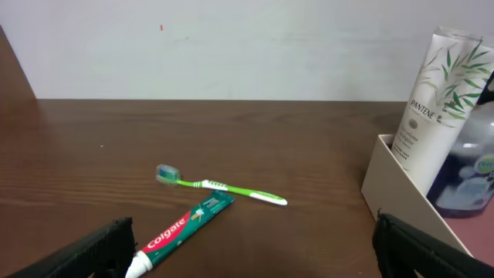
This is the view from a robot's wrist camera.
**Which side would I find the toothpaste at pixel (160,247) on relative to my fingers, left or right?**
left

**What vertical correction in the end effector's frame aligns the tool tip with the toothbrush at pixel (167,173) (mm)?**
128 millimetres down

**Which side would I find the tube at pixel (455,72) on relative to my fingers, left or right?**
right

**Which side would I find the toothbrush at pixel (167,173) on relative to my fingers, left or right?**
left

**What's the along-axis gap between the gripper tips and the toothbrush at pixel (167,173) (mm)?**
228 millimetres

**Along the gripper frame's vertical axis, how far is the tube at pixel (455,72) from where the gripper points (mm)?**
31 millimetres up

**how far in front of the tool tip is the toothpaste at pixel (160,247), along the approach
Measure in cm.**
10.9 centimetres

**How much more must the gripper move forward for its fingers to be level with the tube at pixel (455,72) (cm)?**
14.3 centimetres

